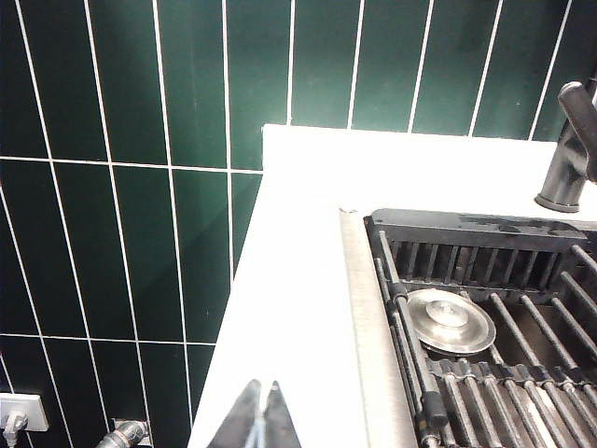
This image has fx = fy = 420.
Figure out whether the spot at pixel 34,333 or the sink @ 485,354 is nearer the camera. Format: JSON
=> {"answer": "sink @ 485,354"}
The sink @ 485,354 to the spot at pixel 303,278, how far? Give it in centimeters. Format: JSON
=> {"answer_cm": 17.7}
How far is the white counter @ 290,308 to the spot at pixel 402,110? Give it in centimeters. Format: JSON
=> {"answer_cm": 33.8}
